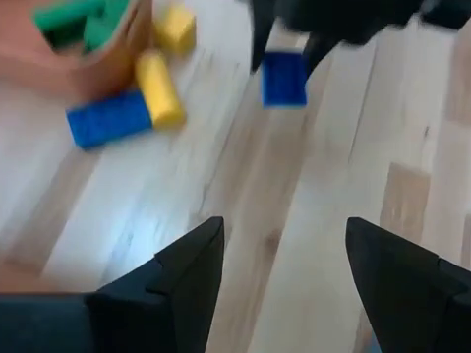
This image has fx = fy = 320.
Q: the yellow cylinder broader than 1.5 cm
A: Yes.
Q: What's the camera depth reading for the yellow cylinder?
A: Around 27.7 cm.
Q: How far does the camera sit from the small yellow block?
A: Around 29.0 cm.
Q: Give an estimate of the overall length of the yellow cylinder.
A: Around 7.1 cm.
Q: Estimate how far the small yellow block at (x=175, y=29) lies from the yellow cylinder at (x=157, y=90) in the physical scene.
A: Around 6.2 cm.
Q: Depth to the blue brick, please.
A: Around 26.9 cm.
